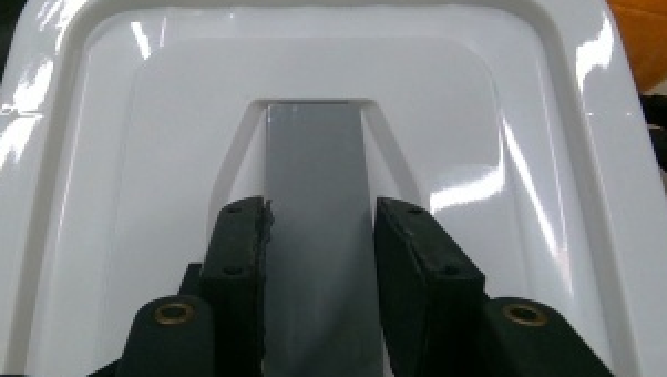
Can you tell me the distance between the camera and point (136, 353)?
0.191 feet

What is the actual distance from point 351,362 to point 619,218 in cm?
9.4

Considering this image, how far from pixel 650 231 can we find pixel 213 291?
0.12 meters

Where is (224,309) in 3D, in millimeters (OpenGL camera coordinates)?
(-18, -20, -75)

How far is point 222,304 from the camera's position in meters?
0.07

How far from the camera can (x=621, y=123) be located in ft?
0.53

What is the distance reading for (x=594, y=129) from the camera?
159 millimetres

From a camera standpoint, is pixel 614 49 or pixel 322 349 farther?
pixel 614 49

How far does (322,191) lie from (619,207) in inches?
3.42

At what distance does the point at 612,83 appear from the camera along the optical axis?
0.560 ft

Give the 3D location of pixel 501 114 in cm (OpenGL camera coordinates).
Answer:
(5.7, 2.5, -17.4)

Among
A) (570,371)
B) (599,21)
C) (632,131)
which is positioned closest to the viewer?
(570,371)

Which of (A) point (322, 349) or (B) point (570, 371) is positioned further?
(A) point (322, 349)

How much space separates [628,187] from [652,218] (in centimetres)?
1.1

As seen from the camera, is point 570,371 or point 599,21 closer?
point 570,371

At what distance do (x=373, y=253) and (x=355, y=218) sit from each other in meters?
0.01

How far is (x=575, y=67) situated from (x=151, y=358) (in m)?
0.17

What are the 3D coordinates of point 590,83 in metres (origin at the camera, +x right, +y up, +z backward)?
(0.084, 0.034, -0.170)

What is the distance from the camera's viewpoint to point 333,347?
0.10m

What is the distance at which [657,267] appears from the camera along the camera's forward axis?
13.6cm

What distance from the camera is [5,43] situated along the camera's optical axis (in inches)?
56.88

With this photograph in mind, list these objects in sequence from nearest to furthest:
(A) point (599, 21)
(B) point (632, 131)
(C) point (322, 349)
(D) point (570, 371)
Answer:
(D) point (570, 371) → (C) point (322, 349) → (B) point (632, 131) → (A) point (599, 21)

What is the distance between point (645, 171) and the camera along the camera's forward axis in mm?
151
